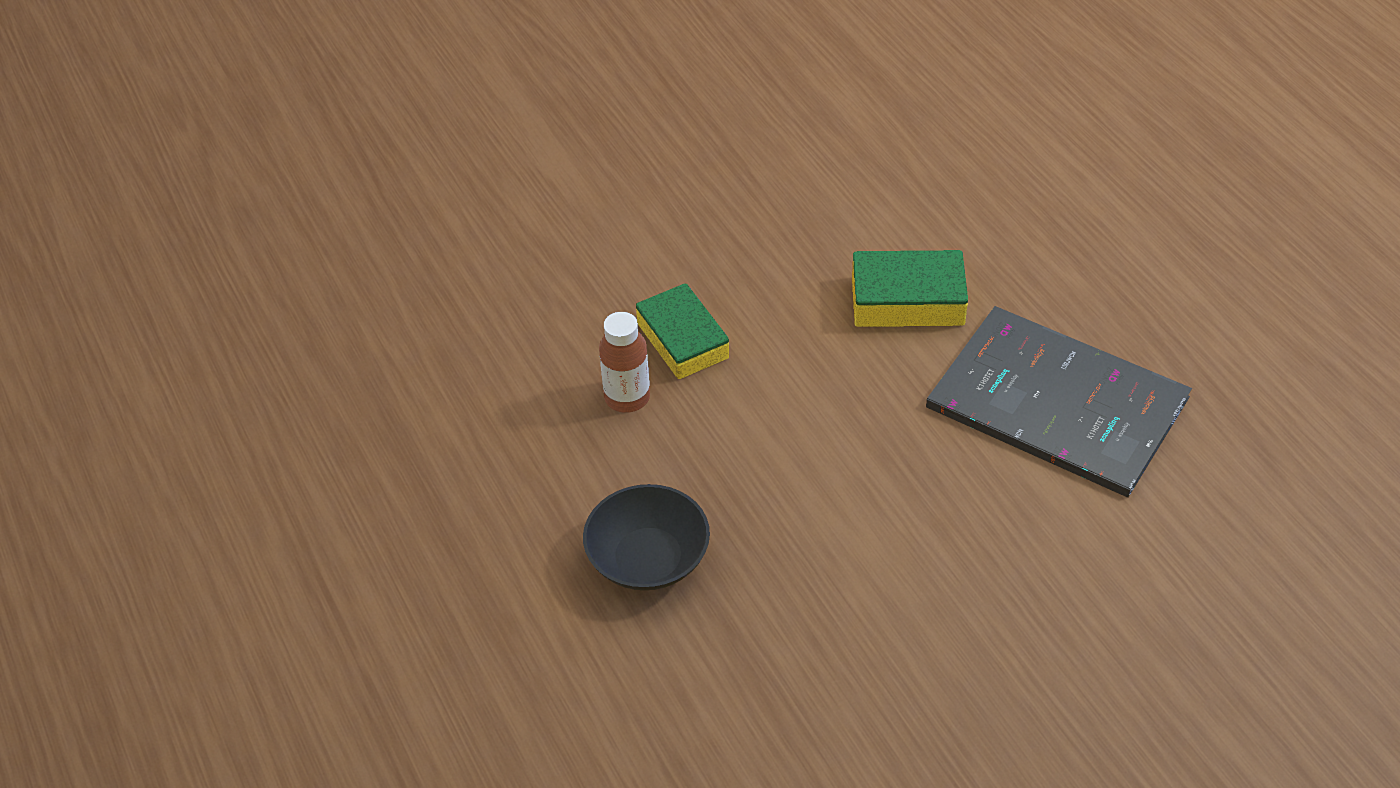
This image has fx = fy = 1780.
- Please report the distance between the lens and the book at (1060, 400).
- About 1.63 m.
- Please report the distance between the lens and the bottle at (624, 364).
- About 1.60 m.
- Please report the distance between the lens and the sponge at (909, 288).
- About 1.69 m.
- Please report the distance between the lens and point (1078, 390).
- About 1.63 m.
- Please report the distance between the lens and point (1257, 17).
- About 2.00 m.
